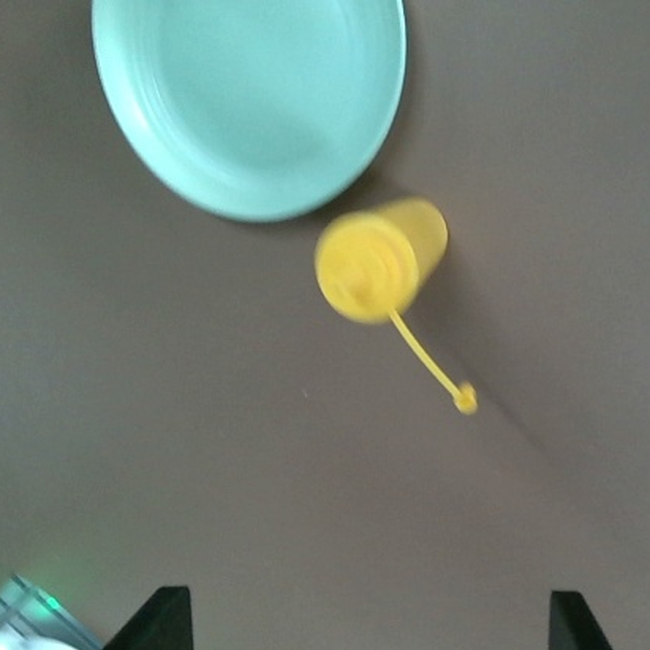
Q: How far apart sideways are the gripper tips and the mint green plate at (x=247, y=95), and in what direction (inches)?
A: Left by 3.8 inches.
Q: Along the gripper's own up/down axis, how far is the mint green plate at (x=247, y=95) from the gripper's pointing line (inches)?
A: Up by 8.5 inches.
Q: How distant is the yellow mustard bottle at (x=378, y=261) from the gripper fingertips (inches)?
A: 6.1 inches.
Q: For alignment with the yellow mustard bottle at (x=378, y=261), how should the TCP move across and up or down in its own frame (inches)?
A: Left by 0.2 inches / up by 3.9 inches.
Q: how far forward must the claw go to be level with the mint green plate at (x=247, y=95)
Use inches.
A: 10.1 inches.
